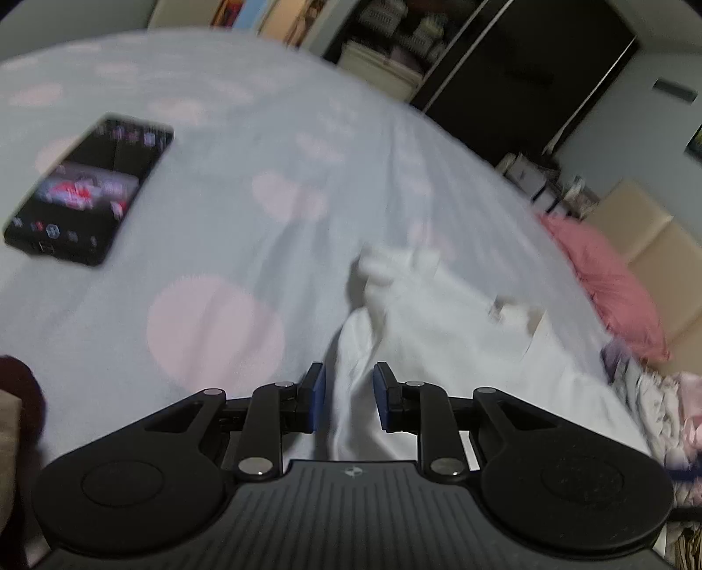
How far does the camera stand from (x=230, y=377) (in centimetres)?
13.9

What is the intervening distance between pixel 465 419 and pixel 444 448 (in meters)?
0.027

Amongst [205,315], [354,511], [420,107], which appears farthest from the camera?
[420,107]

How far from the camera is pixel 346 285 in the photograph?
0.736ft

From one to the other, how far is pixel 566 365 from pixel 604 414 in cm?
9.2

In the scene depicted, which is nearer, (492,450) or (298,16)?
(492,450)

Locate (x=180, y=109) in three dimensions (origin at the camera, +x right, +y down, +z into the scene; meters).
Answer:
(-0.183, -0.197, 0.271)

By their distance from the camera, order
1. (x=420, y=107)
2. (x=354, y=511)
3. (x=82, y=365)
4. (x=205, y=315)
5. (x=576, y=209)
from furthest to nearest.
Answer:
(x=420, y=107), (x=576, y=209), (x=205, y=315), (x=82, y=365), (x=354, y=511)

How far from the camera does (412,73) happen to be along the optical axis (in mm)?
1800

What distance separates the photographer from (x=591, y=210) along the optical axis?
1.389 m

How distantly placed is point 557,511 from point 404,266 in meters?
0.201

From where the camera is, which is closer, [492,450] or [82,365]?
[492,450]

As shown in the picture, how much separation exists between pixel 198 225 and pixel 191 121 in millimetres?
164

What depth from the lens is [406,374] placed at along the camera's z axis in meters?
0.170

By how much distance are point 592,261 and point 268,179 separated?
3.639 feet

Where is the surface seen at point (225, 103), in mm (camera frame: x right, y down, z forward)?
(-157, -236, 332)

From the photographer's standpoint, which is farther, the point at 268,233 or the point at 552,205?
the point at 552,205

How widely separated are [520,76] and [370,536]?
2446 millimetres

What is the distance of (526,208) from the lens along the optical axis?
106.2 centimetres

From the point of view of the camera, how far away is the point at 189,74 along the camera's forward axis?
0.350 meters

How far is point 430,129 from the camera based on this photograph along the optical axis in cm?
100.9

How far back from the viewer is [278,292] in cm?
18.8

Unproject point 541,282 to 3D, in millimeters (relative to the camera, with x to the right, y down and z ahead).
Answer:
(351, -24, 540)
